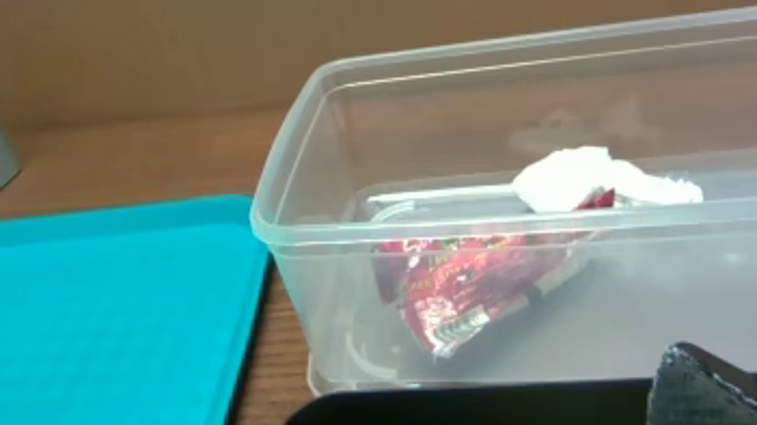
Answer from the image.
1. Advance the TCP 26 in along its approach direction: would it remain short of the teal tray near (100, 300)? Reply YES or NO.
NO.
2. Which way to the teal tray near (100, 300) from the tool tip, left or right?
left
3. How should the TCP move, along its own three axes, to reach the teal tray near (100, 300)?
Left by 5.4 in, down by 8.5 in and forward by 11.2 in.
